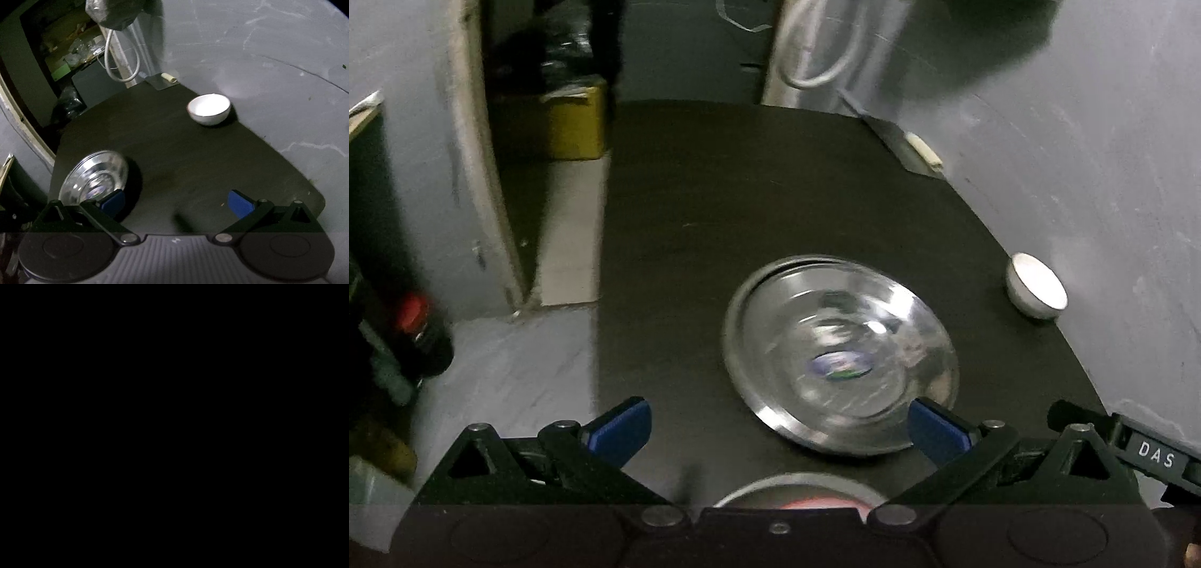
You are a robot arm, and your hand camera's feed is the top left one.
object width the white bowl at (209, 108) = 8.4 cm
